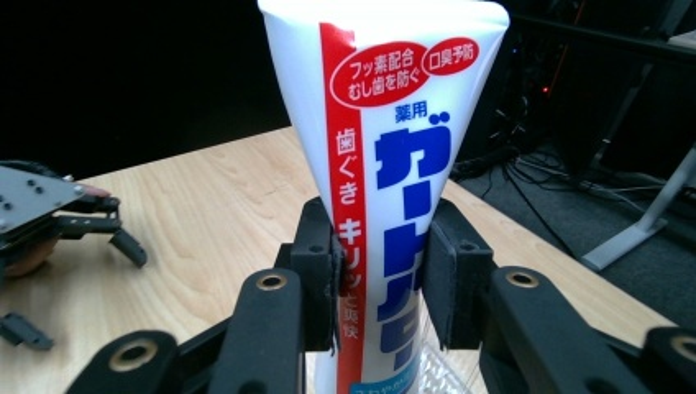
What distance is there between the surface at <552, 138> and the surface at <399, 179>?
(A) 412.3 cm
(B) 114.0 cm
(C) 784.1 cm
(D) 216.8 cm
(D) 216.8 cm
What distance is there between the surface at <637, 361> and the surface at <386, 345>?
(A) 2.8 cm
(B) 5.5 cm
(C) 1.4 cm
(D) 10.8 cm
(B) 5.5 cm
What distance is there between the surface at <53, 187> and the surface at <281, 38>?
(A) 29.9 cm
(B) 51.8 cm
(A) 29.9 cm
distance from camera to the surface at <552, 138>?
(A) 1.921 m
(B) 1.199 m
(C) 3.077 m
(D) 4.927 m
(A) 1.921 m
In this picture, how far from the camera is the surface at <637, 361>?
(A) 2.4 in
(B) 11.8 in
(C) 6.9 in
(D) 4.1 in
(A) 2.4 in
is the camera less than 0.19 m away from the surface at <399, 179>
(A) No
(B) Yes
(B) Yes
